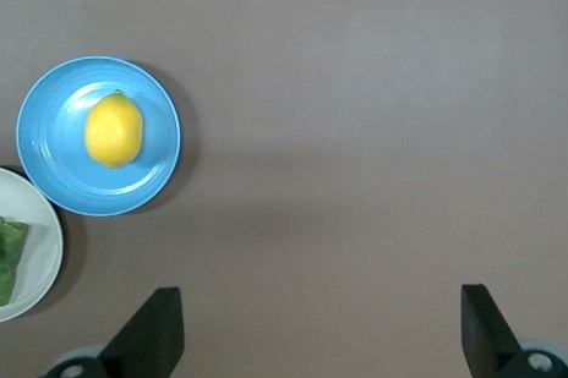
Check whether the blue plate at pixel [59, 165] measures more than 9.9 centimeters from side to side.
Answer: Yes
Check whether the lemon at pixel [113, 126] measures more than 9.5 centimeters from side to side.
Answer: No
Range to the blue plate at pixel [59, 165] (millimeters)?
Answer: Approximately 597 millimeters
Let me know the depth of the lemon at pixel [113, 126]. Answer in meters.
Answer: Approximately 0.545 meters
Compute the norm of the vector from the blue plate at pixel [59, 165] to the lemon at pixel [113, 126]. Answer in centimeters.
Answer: Approximately 12.0 centimeters
